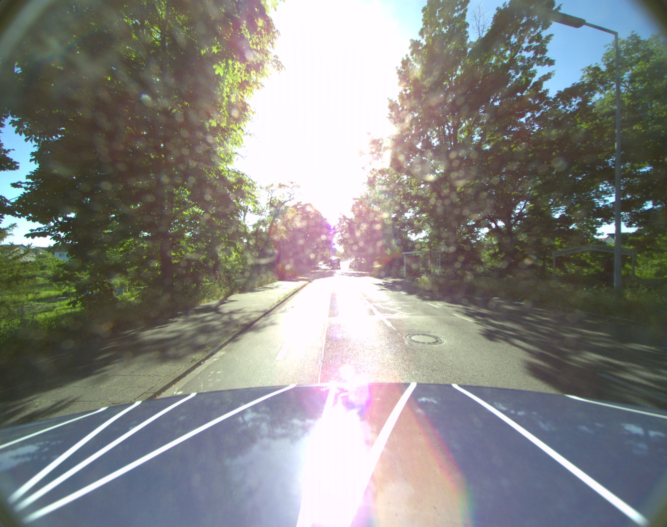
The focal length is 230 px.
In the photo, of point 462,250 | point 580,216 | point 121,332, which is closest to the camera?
point 121,332

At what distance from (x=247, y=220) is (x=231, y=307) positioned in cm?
1314

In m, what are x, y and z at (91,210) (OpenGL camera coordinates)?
(-7.62, 1.75, -7.35)

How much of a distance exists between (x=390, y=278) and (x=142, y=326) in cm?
2100

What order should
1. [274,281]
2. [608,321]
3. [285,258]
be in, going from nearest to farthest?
[608,321], [274,281], [285,258]

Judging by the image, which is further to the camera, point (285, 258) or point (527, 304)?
point (285, 258)

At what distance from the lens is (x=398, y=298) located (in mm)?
10717

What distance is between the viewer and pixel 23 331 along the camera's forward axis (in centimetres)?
436

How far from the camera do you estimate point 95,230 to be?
6906 millimetres

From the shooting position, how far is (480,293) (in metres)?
11.1

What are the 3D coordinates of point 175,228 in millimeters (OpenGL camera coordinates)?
(-8149, 1935, -12016)

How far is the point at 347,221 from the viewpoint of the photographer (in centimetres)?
4743

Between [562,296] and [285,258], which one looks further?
[285,258]

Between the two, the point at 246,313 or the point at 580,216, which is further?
the point at 580,216

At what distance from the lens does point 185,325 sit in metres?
6.28

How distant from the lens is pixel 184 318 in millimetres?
7013

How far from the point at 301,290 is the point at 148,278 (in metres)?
7.77

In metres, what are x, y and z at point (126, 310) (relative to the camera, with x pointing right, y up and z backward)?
(-6.07, -1.30, -6.84)

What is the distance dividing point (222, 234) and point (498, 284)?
1275 cm

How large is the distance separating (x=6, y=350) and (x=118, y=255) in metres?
7.13

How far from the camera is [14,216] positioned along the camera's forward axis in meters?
4.70

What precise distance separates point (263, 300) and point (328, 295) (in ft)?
11.1

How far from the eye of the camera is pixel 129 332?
18.4 ft
